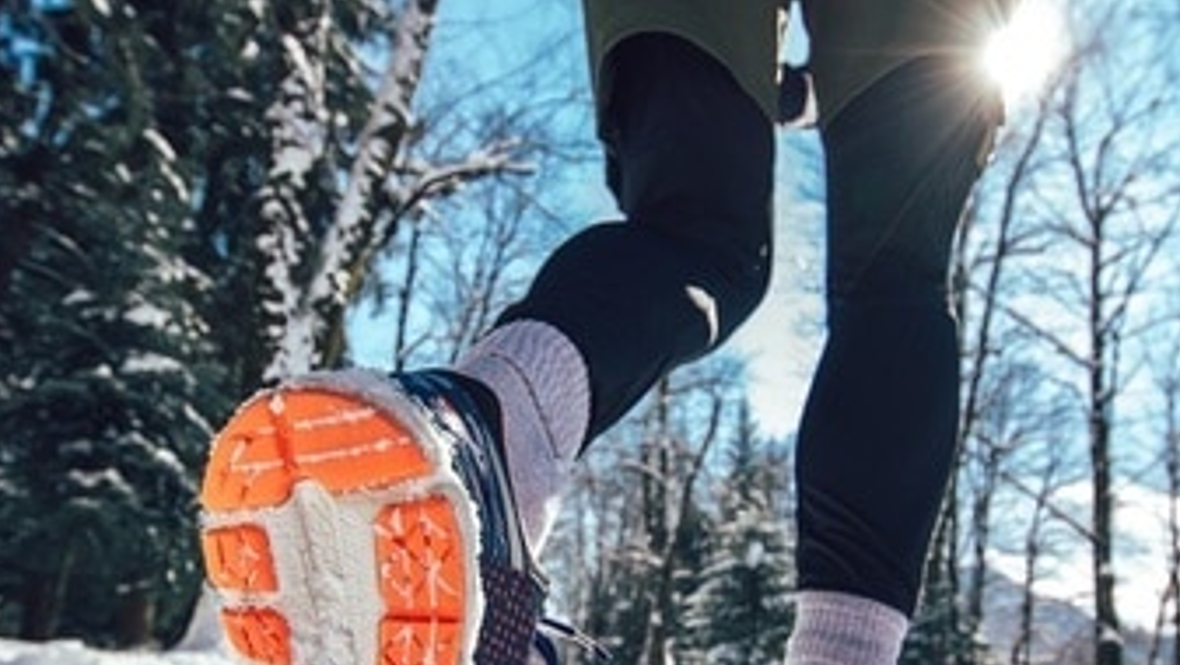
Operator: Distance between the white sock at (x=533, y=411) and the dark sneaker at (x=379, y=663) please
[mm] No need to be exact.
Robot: 181 mm
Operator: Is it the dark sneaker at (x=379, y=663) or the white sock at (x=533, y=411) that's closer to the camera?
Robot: the dark sneaker
